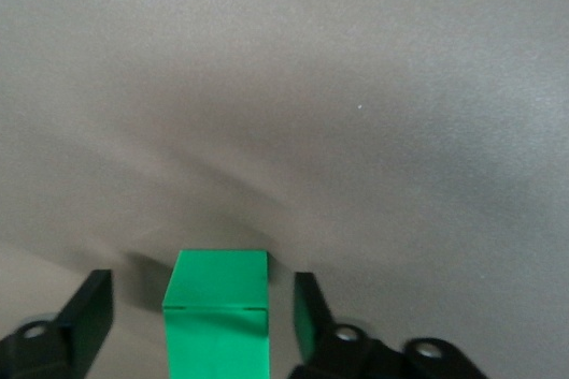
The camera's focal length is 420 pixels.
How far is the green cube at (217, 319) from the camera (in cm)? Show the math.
Physical span ≈ 3.2 cm
Opposite edges: (165, 319), (267, 319)
Span in the image = 267 − 165 = 102 px
Distance from the camera = focal length × physical span ÷ span in the image = 420 × 3.2 ÷ 102 = 13.2 cm
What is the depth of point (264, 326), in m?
0.128
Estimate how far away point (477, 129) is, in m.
0.132
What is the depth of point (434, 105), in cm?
13.1
